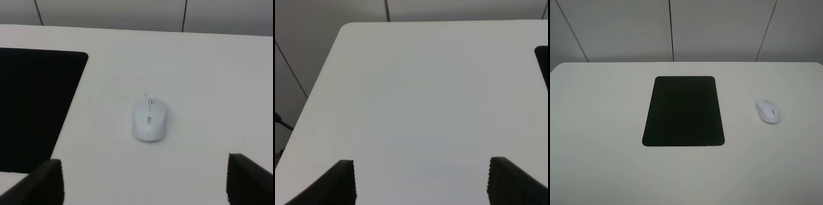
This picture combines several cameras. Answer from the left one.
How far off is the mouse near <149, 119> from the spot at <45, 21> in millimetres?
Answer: around 490 mm
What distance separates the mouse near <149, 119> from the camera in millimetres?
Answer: around 445 mm
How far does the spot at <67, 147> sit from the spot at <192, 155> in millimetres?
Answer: around 210 mm
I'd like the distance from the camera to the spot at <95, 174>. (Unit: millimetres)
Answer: around 404 mm
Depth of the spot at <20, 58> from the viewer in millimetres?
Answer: around 610 mm
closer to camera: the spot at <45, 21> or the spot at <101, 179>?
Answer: the spot at <101, 179>
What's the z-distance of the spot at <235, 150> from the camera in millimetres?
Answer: around 421 mm
